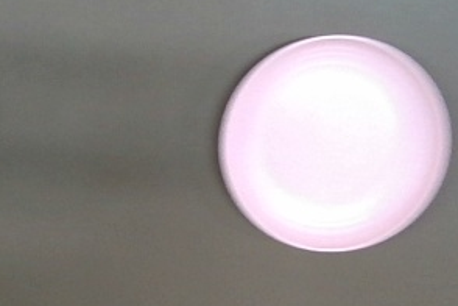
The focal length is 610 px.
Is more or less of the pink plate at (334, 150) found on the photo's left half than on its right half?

Less.

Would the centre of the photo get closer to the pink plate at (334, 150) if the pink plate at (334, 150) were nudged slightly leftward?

Yes.

